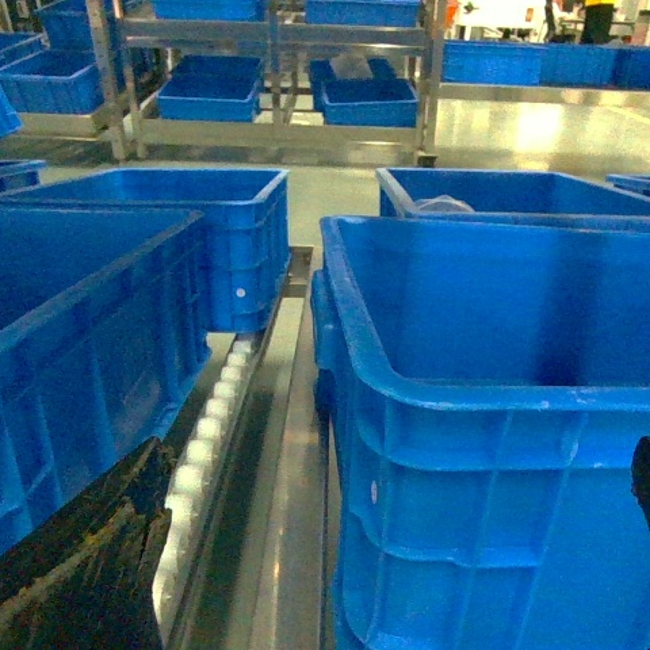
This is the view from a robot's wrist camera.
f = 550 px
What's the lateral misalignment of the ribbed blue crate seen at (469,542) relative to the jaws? right by 3.7 centimetres
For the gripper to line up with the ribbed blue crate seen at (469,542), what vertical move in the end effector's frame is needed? down by 11.4 centimetres
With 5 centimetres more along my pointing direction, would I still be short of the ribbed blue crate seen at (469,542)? yes
